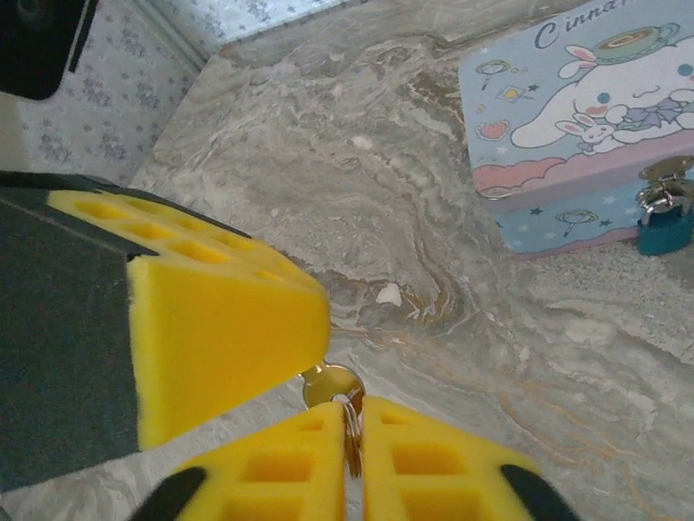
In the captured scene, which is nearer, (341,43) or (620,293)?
(620,293)

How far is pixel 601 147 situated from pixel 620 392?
0.126 meters

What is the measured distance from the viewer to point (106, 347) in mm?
69

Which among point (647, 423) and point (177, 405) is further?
point (647, 423)

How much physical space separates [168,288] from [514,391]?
227 millimetres

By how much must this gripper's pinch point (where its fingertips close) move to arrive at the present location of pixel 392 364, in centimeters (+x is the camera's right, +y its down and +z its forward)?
(2.9, 3.5, 19.8)

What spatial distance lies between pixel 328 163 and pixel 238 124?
21.5 cm

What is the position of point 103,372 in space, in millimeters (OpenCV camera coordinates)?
(-41, 19, 70)

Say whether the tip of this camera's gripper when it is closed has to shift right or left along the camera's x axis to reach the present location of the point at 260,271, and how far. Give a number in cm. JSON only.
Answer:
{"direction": "left", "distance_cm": 1.9}

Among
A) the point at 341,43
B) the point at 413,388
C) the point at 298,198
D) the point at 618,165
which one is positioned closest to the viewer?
the point at 618,165

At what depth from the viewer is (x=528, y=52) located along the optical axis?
262 millimetres

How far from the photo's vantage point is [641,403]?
21.1 centimetres

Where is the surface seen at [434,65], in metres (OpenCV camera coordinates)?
(0.087, -0.198, 0.427)

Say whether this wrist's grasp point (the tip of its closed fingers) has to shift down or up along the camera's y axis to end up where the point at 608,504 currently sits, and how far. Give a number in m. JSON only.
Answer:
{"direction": "down", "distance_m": 0.080}

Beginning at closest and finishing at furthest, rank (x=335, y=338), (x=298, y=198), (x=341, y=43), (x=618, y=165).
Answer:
1. (x=618, y=165)
2. (x=335, y=338)
3. (x=298, y=198)
4. (x=341, y=43)

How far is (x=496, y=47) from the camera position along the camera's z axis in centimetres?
27.9

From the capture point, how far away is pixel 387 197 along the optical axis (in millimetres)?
370

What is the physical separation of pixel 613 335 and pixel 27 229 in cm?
26.1

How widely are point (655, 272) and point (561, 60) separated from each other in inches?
5.27

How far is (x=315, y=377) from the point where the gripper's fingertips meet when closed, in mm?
15

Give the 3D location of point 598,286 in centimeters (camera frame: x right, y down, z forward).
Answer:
(14.7, 1.5, 24.8)

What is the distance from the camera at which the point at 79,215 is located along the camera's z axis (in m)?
0.078

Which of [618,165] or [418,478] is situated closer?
[418,478]

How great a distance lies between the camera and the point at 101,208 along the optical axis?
8.9 centimetres

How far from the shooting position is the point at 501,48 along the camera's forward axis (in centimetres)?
27.6

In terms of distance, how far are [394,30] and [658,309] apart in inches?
16.46

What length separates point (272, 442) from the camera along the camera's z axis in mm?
72
